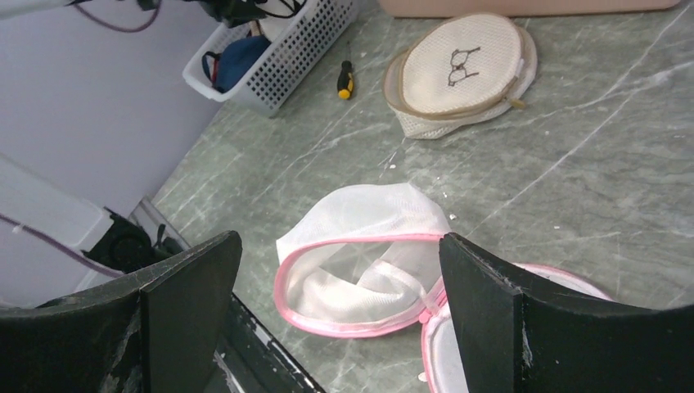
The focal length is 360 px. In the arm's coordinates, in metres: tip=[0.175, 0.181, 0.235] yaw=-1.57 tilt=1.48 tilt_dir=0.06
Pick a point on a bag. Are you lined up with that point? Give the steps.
Bag: pixel (456, 81)
Going straight down, the gripper lands at: (479, 340)
Gap right in the image ≈ 0.035 m (measured parallel to the ground, though from here the point appears left of the landing spot)
Gap up in the image ≈ 0.294 m
Image right, in the arm's axes = (cos(yaw), sin(yaw)) = (cos(-1.57), sin(-1.57)) = (0.001, -1.000)
Image up, in the arm's axes = (-sin(yaw), cos(yaw)) = (1.000, 0.001)
Move = gap right × image right + gap up × image up = 0.035 × (0.001, -1.000) + 0.294 × (1.000, 0.001) = (0.294, -0.035) m
New position = tip + move = (0.175, 0.181) + (0.294, -0.035) = (0.469, 0.146) m
Length of the move = √(0.294² + (-0.035)²) = 0.296 m
Lined up (within 0.02 m)? 0.296 ≥ 0.02, so no
